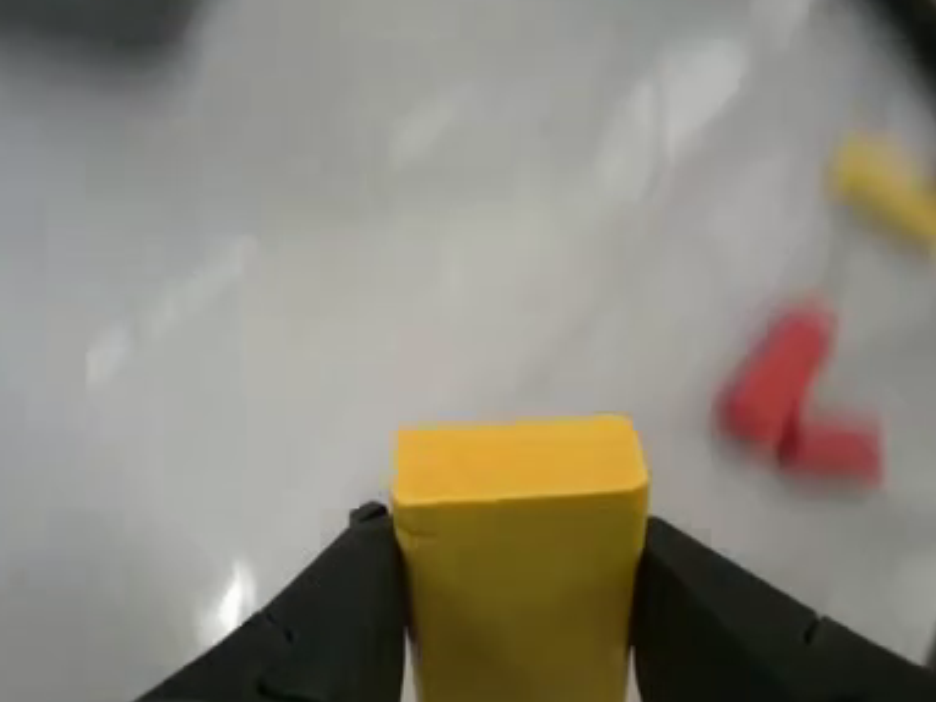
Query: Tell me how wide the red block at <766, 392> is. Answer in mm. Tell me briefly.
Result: For the red block at <766, 392>, the width is 35mm.
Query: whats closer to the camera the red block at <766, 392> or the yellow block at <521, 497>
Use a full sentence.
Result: Between the yellow block at <521, 497> and the red block at <766, 392>, the nearer to the camera turns out to be the yellow block.
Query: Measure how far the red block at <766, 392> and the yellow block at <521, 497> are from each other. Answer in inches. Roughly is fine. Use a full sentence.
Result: The vector from the red block at <766, 392> to the yellow block at <521, 497> has a length of 13in.
